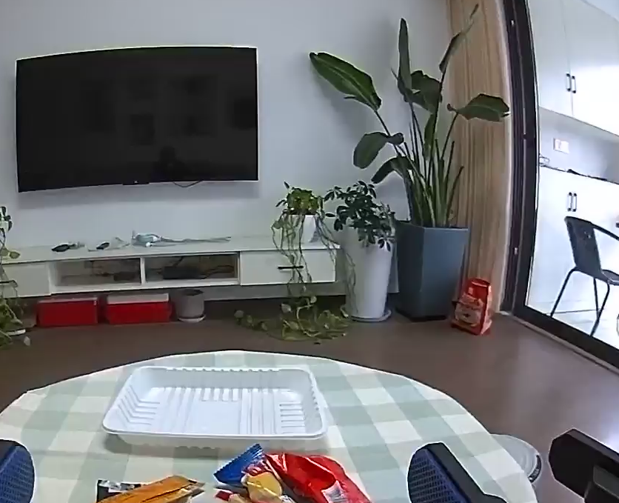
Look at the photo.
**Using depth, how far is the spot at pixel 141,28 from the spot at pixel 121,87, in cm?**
39.6 centimetres

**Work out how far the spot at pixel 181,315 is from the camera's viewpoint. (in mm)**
2448 millimetres

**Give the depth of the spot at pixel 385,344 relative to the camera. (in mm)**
2294 millimetres

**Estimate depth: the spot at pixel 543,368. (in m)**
2.095 metres

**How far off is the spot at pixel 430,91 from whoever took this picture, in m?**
2.657 metres

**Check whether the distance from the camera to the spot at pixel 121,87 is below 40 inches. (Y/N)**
N

